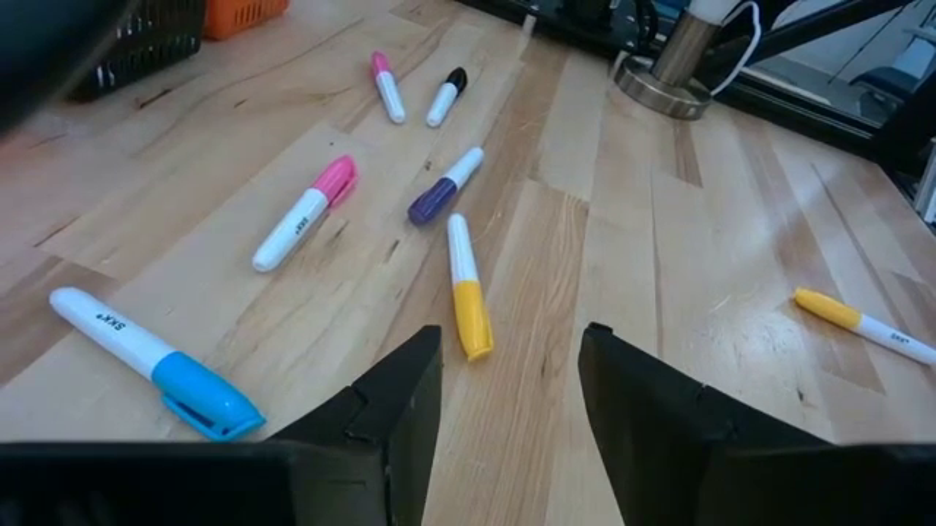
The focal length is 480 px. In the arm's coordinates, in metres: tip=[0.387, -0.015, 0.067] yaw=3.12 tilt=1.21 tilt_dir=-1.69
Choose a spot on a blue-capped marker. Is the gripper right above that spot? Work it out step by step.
Blue-capped marker: pixel (430, 202)
Where the gripper would land: (450, 488)
Gap right in the image ≈ -0.018 m
Gap up in the image ≈ 0.138 m
Image right, in the arm's axes = (cos(yaw), sin(yaw)) = (cos(3.12), sin(3.12)) = (-1.000, 0.022)
Image up, in the arm's axes = (-sin(yaw), cos(yaw)) = (-0.022, -1.000)
Move = gap right × image right + gap up × image up = -0.018 × (-1.000, 0.022) + 0.138 × (-0.022, -1.000) = (0.015, -0.138) m
New position = tip + move = (0.387, -0.015) + (0.015, -0.138) = (0.402, -0.153) m
Distance to move = √(0.015² + (-0.138)²) = 0.139 m
Lined up (within 0.02 m)? 0.139 ≥ 0.02, so no
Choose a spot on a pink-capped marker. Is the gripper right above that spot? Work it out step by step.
Pink-capped marker: pixel (382, 72)
Where the gripper would land: (450, 488)
Gap right in the image ≈ -0.063 m
Gap up in the image ≈ 0.272 m
Image right, in the arm's axes = (cos(yaw), sin(yaw)) = (cos(3.12), sin(3.12)) = (-1.000, 0.022)
Image up, in the arm's axes = (-sin(yaw), cos(yaw)) = (-0.022, -1.000)
Move = gap right × image right + gap up × image up = -0.063 × (-1.000, 0.022) + 0.272 × (-0.022, -1.000) = (0.057, -0.273) m
New position = tip + move = (0.387, -0.015) + (0.057, -0.273) = (0.444, -0.288) m
Distance to move = √(0.057² + (-0.273)²) = 0.279 m
Lined up (within 0.02 m)? 0.279 ≥ 0.02, so no
